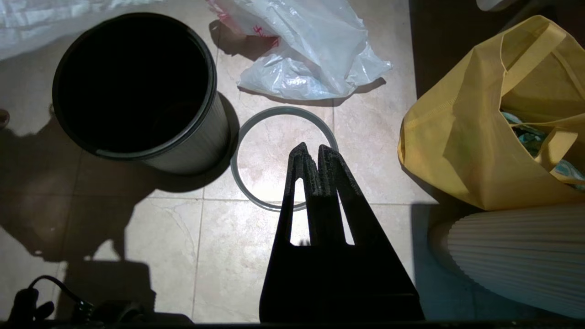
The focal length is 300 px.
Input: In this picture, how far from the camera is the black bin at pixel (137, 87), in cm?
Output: about 62.3 cm
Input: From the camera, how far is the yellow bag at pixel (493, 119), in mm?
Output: about 427 mm
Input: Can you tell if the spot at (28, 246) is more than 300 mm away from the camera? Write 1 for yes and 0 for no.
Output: 1
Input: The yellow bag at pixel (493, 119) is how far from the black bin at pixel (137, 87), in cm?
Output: about 66.1 cm
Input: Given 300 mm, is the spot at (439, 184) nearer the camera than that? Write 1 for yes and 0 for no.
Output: 0
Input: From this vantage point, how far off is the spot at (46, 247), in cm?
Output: about 65.7 cm
